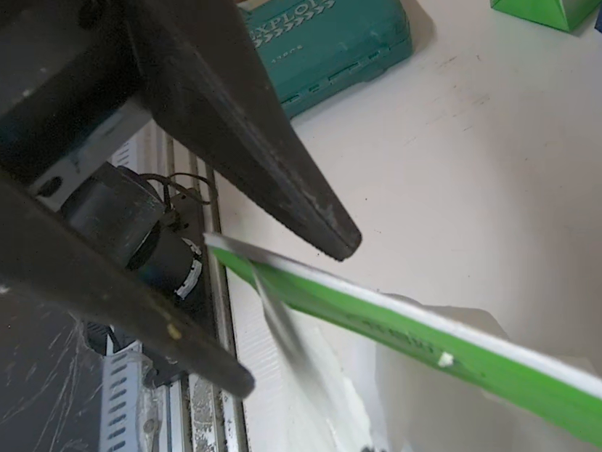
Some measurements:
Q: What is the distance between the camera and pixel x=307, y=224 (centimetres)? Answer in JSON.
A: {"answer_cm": 13.0}
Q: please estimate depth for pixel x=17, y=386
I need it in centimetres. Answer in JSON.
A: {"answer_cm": 54.5}
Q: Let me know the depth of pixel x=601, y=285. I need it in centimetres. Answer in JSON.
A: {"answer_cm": 32.9}
